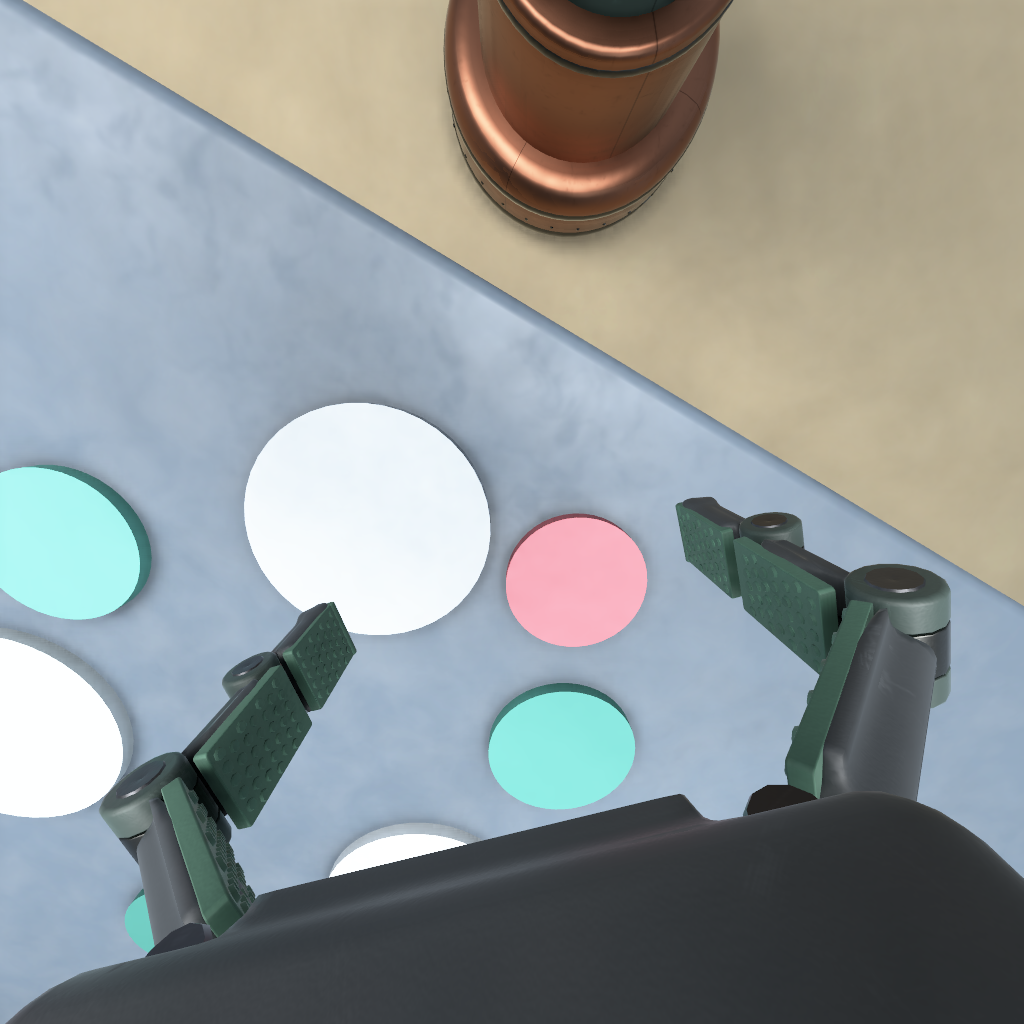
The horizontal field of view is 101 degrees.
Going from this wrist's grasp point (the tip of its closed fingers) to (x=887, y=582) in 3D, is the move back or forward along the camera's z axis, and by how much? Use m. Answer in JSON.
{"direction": "back", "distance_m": 0.084}

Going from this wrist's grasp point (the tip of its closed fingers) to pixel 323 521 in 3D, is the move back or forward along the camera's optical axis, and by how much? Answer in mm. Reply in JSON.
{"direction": "forward", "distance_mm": 143}

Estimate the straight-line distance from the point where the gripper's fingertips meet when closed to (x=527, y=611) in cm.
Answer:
17.5

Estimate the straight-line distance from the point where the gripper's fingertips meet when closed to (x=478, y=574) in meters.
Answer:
0.160

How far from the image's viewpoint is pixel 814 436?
45.77 inches

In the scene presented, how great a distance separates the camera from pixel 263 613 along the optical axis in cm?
34.3

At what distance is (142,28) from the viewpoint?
896mm

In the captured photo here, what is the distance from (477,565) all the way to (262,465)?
0.169 m

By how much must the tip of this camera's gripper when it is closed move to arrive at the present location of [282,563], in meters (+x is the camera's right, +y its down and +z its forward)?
(-0.172, 0.012, 0.152)

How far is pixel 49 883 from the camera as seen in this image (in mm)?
423

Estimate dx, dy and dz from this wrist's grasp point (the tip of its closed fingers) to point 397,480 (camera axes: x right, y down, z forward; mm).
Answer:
(-81, -50, 135)

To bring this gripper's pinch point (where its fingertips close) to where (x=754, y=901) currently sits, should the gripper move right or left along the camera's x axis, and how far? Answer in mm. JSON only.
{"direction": "right", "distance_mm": 20}

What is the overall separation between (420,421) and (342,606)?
0.158 meters

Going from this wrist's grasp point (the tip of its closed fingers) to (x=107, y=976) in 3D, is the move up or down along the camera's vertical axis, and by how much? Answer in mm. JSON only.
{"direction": "down", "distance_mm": 18}

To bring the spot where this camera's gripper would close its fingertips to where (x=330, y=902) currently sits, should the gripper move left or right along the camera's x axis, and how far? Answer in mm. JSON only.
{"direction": "left", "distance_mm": 18}

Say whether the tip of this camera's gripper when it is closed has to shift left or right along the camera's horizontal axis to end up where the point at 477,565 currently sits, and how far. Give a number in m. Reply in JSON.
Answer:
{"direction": "left", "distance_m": 0.025}

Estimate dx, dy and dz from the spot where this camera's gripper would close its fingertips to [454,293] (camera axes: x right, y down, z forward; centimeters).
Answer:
(-3.7, -17.2, 11.2)

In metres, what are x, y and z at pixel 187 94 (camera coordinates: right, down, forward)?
(-0.713, -0.917, 0.929)

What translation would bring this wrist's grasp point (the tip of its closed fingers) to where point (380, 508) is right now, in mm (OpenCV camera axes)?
(-95, -30, 141)

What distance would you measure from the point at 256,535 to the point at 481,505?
0.552 ft
